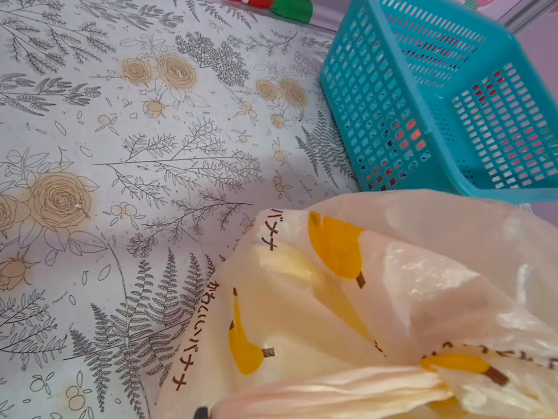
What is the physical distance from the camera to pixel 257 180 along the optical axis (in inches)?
12.34

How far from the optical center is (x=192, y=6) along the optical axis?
0.365m

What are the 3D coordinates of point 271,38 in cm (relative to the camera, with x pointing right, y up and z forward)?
(-1.5, 19.9, 42.7)

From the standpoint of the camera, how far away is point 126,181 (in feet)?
0.767

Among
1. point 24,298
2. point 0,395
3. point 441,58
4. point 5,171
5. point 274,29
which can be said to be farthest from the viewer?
point 441,58

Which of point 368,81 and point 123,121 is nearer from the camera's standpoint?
point 123,121

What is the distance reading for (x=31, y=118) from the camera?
0.211m

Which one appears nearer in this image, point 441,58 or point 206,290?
point 206,290

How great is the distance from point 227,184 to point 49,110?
0.153 m

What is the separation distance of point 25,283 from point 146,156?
128 millimetres

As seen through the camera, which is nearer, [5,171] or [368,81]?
[5,171]

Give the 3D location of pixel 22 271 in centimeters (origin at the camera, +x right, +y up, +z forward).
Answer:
(-16.0, -3.5, 16.9)

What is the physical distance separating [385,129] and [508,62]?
343 mm

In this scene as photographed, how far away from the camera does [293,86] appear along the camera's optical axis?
1.343ft

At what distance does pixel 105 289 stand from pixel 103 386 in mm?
57

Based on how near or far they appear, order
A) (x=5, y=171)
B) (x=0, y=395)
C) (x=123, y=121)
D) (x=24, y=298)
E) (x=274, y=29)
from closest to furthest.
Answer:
1. (x=0, y=395)
2. (x=24, y=298)
3. (x=5, y=171)
4. (x=123, y=121)
5. (x=274, y=29)

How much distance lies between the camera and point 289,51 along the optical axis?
43.5 cm

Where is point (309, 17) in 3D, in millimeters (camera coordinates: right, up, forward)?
(38, 265, 524)

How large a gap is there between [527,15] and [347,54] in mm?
504

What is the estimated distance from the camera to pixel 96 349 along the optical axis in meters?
0.175

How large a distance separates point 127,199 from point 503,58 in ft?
1.945

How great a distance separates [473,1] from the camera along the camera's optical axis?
2.136ft

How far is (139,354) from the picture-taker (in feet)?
0.621
